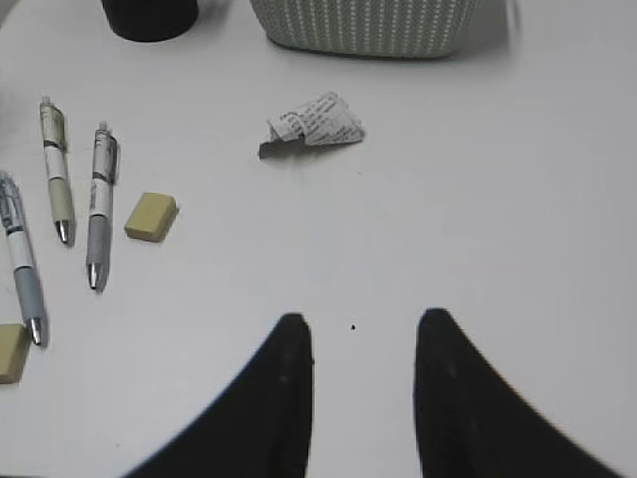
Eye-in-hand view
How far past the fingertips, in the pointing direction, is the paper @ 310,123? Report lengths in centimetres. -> 32.5 centimetres.
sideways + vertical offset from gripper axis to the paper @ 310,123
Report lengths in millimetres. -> 33 millimetres to the left, 39 millimetres down.
